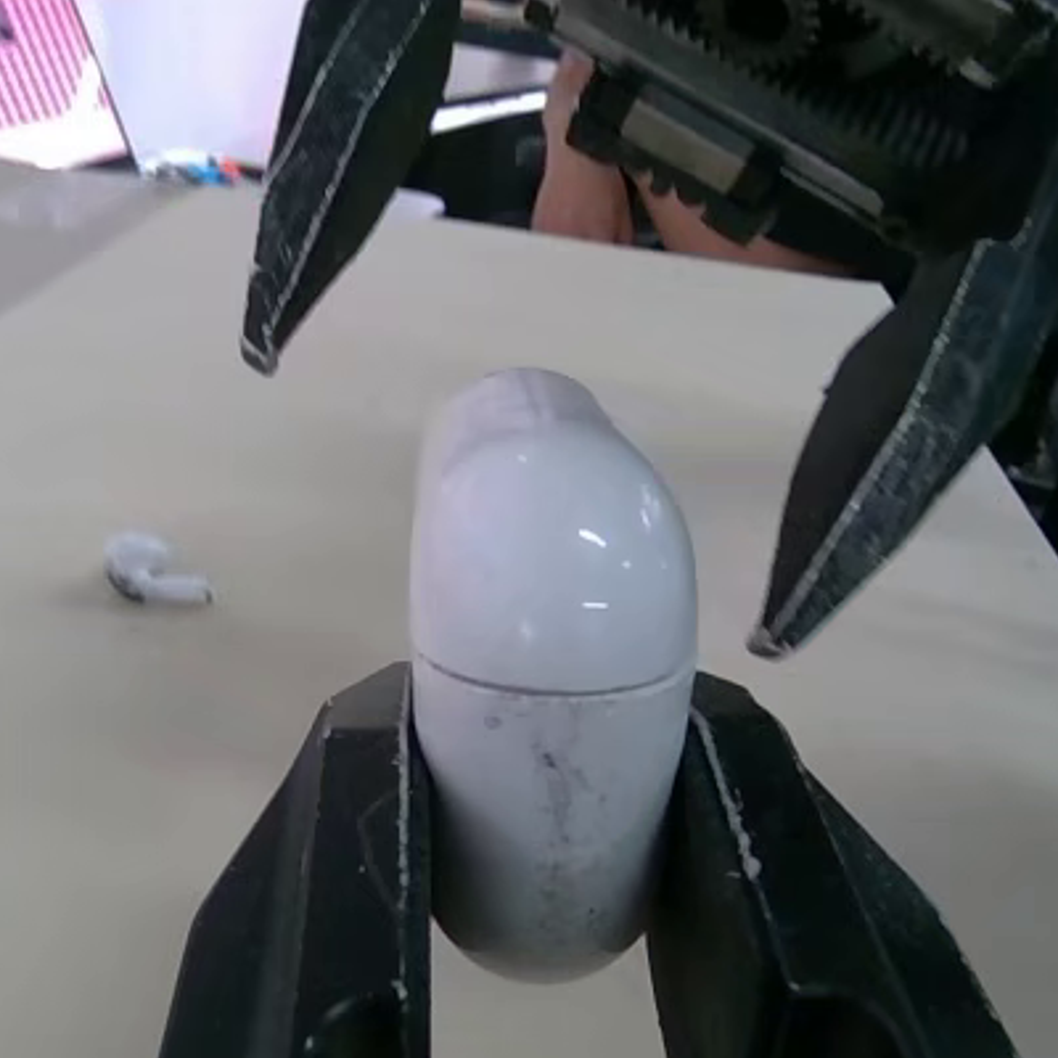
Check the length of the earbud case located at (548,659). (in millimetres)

about 46 mm

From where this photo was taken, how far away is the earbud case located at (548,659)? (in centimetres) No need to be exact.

about 7 cm

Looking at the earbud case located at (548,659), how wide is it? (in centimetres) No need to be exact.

about 2 cm

